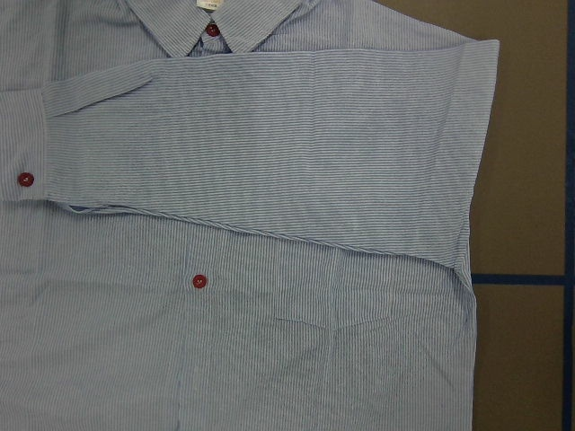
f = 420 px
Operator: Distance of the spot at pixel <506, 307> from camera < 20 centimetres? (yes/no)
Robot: No.
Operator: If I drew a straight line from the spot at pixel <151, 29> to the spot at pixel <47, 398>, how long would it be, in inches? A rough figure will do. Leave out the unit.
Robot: 14
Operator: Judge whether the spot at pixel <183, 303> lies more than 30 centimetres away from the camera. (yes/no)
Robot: Yes.
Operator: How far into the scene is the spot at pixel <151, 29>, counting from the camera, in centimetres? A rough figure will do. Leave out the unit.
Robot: 39
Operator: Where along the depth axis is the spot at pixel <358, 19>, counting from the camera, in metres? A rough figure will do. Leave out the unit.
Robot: 0.41
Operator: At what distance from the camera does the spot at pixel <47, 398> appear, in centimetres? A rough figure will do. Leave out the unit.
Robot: 38
